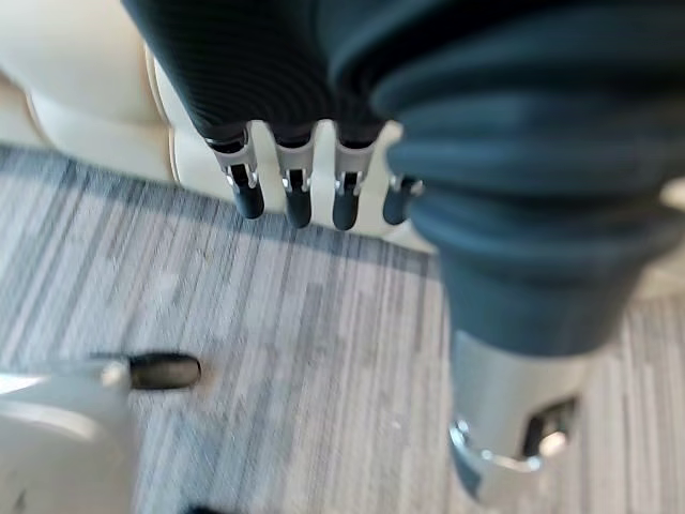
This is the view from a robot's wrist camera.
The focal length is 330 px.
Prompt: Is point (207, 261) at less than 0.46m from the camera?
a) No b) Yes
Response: a) No

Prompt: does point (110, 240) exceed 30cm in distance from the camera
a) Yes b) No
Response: a) Yes

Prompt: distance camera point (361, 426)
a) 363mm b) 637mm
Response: b) 637mm

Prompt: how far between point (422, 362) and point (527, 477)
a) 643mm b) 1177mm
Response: a) 643mm

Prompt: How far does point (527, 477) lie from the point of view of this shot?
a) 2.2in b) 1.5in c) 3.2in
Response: c) 3.2in

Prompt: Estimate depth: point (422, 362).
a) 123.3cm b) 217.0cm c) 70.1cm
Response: c) 70.1cm

